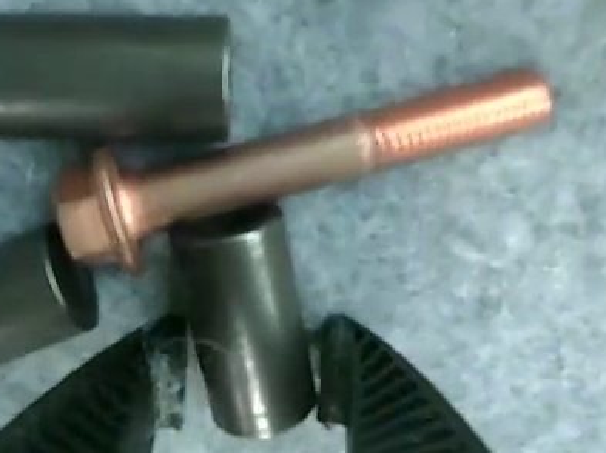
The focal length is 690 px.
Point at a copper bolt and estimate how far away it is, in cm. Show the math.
Location: (107, 207)
Edges: (57, 221), (505, 135)
Size in pixels = √((505 − 57)² + (221 − 135)²) = 456 px
Physical size ≈ 6.8 cm
Distance = focal length × physical size ÷ size in pixels = 690 × 6.8 ÷ 456 = 10.3 cm
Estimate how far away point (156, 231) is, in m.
0.104
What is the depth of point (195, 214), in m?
0.103
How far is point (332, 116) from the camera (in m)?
0.108
